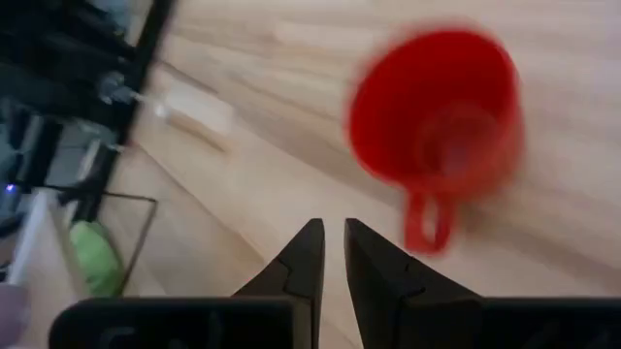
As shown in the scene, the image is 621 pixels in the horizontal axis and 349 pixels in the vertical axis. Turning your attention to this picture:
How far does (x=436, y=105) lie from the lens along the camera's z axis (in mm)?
228

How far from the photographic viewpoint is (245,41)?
41.6 cm

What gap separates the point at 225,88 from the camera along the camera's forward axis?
0.426 meters

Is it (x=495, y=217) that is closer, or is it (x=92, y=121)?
(x=495, y=217)

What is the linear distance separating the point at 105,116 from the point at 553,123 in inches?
26.22

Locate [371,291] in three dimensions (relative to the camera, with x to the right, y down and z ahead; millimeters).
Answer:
(16, 28, 78)

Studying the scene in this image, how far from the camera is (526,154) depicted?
0.196 metres

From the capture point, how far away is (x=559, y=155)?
0.185 metres

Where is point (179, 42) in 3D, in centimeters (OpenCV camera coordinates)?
(-22.5, -23.5, 54.5)

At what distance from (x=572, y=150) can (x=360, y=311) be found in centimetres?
17.8

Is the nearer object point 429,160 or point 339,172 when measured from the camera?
point 429,160

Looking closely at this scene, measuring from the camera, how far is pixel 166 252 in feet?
1.467

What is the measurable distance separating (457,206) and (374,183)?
6.7 centimetres

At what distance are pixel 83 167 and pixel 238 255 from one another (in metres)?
0.603

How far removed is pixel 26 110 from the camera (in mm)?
500

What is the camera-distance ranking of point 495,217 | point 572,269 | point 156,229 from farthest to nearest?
1. point 156,229
2. point 495,217
3. point 572,269

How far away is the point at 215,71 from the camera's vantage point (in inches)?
17.72

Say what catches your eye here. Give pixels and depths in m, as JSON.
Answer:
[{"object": "red mug", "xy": [438, 115], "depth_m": 0.234}]
